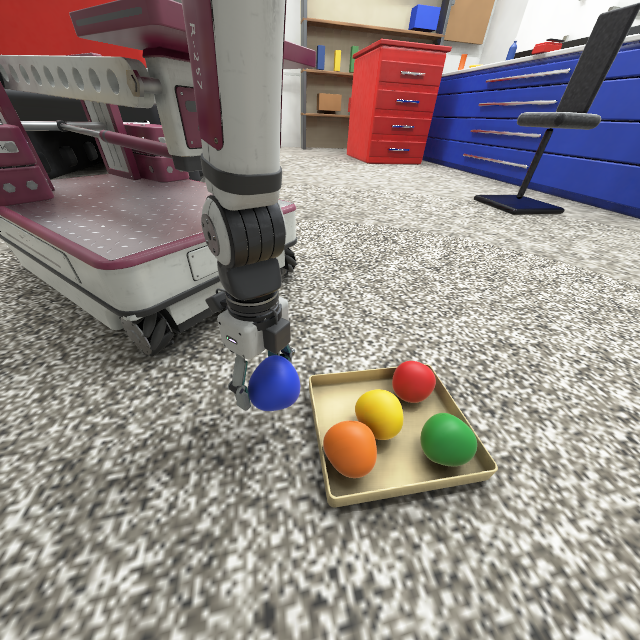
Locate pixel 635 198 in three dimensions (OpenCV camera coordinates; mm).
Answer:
(2018, -777, 1722)

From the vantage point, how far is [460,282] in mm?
947

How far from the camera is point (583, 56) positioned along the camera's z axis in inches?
59.83

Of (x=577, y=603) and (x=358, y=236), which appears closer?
(x=577, y=603)

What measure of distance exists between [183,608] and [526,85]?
3652 millimetres

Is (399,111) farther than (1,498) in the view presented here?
Yes

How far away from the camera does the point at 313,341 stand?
2.183 feet

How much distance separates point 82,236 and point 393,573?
751 mm

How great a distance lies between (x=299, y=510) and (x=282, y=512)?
0.024 m

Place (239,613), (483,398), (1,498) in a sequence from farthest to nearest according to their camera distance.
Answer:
(483,398) > (1,498) > (239,613)

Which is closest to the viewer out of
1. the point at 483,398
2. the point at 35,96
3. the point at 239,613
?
the point at 239,613

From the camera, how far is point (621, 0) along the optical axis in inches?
98.48

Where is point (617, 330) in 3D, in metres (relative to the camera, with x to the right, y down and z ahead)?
(0.836, 0.030, 0.757)

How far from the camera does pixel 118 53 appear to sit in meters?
1.723

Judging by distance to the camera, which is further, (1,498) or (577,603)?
(1,498)

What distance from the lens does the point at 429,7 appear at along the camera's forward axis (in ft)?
12.303

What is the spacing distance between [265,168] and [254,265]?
101 mm

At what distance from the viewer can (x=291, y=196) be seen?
1.847m

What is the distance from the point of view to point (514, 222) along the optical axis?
1572 millimetres

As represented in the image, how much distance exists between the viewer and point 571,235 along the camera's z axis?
142.3 cm

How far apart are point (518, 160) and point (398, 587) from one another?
326.2 cm

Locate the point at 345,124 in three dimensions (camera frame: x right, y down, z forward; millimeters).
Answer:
(428, -3283, 4521)

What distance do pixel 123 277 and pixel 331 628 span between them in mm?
566
